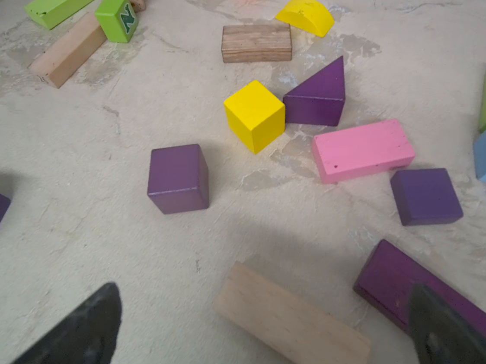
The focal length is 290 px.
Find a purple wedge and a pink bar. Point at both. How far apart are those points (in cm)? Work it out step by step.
Purple wedge: at (317, 97), depth ~ 19.6 cm
Pink bar: at (362, 149), depth ~ 19.2 cm
Gap across the image ~ 4.4 cm
Depth gap = 19.6 - 19.2 = 0.4 cm
Distance = sqrt(gap across the image**2 + depth gap**2) = sqrt(4.4**2 + 0.4**2) = 4.4 cm
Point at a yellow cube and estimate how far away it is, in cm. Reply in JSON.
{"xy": [253, 115], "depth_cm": 19.0}
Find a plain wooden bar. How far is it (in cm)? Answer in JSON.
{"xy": [292, 326], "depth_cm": 14.2}
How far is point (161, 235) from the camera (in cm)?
18.1
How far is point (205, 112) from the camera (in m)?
0.230
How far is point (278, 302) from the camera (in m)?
0.148
